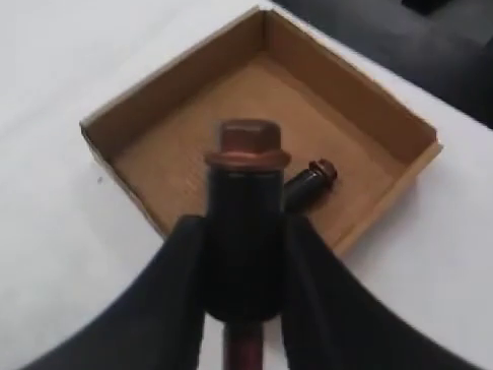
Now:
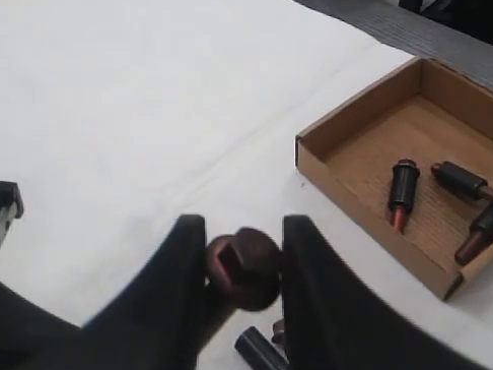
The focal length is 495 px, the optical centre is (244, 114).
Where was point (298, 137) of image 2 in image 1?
[82, 126]
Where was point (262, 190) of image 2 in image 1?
[45, 190]
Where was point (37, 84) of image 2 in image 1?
out of view
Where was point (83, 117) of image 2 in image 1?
out of view
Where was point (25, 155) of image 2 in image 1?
out of view
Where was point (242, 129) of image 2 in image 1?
[33, 102]
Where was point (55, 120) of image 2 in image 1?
out of view
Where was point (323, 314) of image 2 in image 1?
on the gripper
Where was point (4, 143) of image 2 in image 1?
out of view
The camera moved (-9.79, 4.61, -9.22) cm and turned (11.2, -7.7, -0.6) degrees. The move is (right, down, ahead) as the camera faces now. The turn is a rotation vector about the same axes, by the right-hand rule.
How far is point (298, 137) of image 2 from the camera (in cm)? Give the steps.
Same point in image 1: (82, 126)
Lens distortion: small
Without the rotation = (82, 126) rotated by (-11.2, 7.7, 0.6) degrees = (150, 221)
Shift in x = 150 − 298 = -148 px
Pixels from centre = 150 − 244 = -94 px
Depth = (focal length × move right − pixels from centre × move ahead) / shift = (495 × (-9.79) − (-94) × (-9.22)) / (-148) = (-4846.05 − 866.68) / (-148) = -5712.73 / (-148) = 38.6 cm
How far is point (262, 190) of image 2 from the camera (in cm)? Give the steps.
Same point in image 1: (45, 190)
Lens distortion: small
Without the rotation = (45, 190) rotated by (-11.2, 7.7, 0.6) degrees = (110, 286)
Shift in x = 110 − 262 = -152 px
Pixels from centre = 110 − 244 = -134 px
Depth = (focal length × move right − pixels from centre × move ahead) / shift = (495 × (-9.79) − (-134) × (-9.22)) / (-152) = (-4846.05 − 1235.48) / (-152) = -6081.53 / (-152) = 40.0 cm
